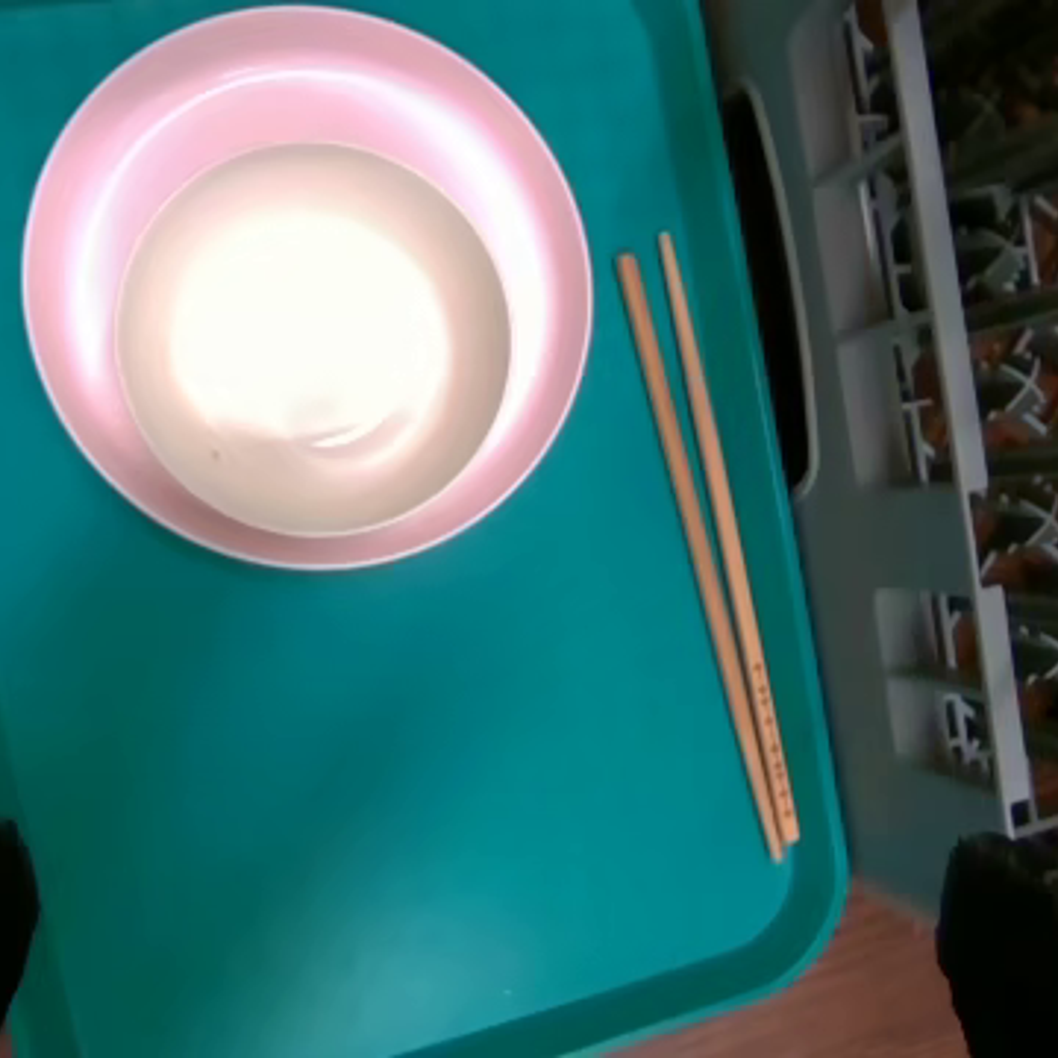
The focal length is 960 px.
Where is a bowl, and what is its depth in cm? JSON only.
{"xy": [274, 86], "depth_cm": 32.4}
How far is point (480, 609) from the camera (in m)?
0.350
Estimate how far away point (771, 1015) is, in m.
0.383
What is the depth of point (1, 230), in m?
0.316
